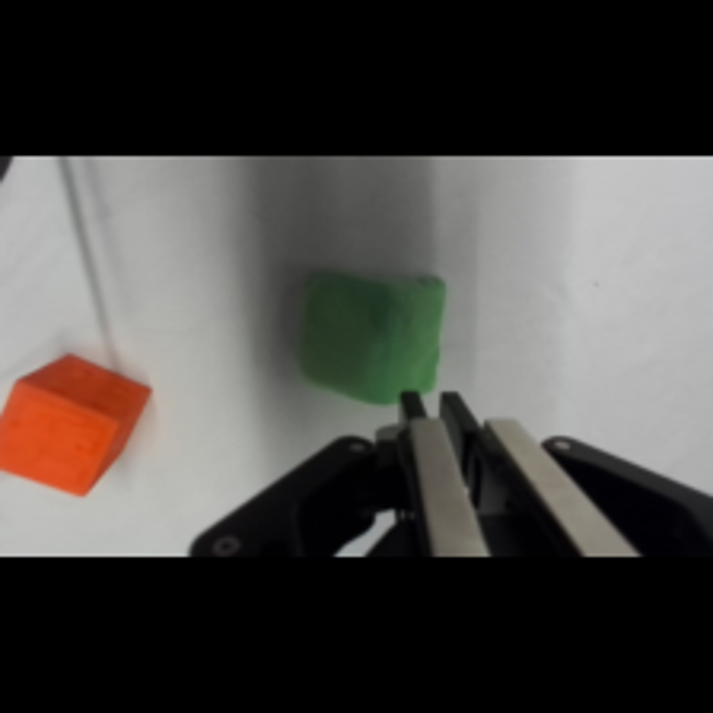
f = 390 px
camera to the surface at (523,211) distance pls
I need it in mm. Somewhere near 268 mm.
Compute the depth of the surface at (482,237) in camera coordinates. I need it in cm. 26.8 cm.
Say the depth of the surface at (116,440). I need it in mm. The surface at (116,440) sits about 229 mm away.
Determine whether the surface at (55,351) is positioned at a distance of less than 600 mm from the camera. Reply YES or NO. YES
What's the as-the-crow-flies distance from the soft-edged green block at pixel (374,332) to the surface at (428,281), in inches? It's about 2.4 in.
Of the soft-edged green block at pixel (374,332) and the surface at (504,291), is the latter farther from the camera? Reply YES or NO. YES
